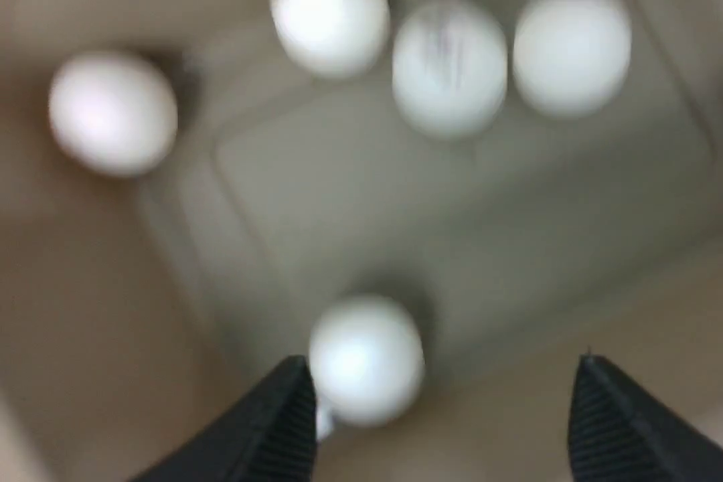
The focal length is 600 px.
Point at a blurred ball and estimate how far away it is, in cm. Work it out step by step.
Position in the image: (367, 357)
Endpoints: (354, 296), (380, 426)
Apparent size = √((380 - 354)² + (426 - 296)²) = 133 px
Physical size ≈ 4.4 cm
Depth = focal length × physical size / apparent size = 600 × 4.4 / 133 = 19.8 cm
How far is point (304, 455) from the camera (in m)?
0.11
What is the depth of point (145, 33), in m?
0.21
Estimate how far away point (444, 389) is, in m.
0.22
